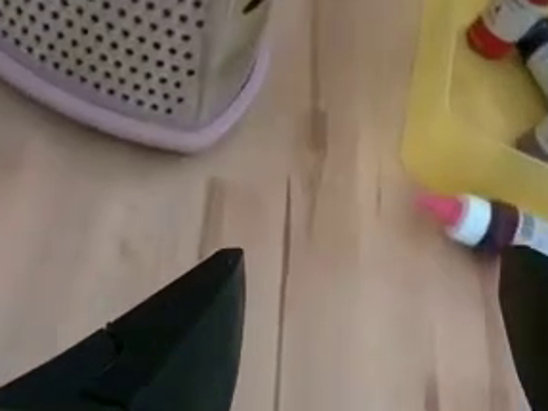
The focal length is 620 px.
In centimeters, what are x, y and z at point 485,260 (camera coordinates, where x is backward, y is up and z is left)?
(-36.7, -3.3, -12.8)

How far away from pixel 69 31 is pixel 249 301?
0.149 metres

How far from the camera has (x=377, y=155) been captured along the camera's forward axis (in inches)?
14.83

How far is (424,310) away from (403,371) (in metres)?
0.037

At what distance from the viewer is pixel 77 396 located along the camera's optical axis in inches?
2.43

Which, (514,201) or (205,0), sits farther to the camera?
(514,201)

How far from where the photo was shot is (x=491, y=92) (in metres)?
0.432

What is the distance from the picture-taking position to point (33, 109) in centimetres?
32.0

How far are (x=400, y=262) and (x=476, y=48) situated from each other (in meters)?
0.195

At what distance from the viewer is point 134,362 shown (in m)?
0.068

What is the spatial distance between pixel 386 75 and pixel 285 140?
98 mm

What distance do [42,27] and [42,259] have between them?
10.4 centimetres

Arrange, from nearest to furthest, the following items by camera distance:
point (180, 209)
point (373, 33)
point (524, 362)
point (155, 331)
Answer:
point (155, 331) < point (524, 362) < point (180, 209) < point (373, 33)

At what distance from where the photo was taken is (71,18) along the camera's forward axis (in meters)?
0.275

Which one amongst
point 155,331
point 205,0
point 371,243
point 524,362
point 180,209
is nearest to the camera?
point 155,331

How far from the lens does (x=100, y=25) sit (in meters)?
0.272

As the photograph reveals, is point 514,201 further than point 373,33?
No

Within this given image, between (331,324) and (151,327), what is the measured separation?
24.9 centimetres

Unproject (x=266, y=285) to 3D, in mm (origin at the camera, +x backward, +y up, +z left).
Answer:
(-317, -40, 3)

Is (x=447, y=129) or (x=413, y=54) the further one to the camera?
(x=413, y=54)

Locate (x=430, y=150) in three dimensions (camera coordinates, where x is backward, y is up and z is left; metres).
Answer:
(-0.345, 0.031, -0.089)

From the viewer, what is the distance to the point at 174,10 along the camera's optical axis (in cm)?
25.3

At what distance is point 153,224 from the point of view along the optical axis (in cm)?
31.3
